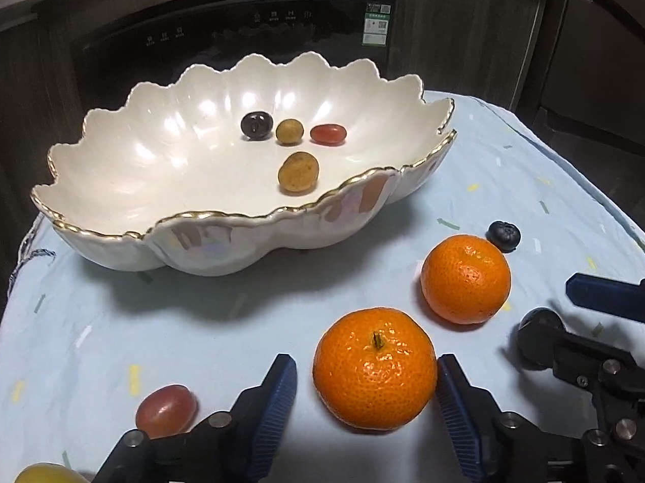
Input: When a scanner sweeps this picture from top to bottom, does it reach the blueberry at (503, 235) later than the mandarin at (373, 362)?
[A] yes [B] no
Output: [B] no
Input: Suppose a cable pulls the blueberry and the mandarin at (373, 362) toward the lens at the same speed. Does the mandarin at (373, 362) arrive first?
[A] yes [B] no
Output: [A] yes
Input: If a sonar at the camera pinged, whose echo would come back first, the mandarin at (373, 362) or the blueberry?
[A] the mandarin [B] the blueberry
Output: [A] the mandarin
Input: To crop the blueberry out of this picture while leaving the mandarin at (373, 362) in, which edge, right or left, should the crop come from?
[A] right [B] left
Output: [A] right
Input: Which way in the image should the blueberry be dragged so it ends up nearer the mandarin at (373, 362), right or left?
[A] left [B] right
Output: [A] left
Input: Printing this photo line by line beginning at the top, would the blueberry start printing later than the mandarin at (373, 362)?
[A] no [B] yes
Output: [A] no
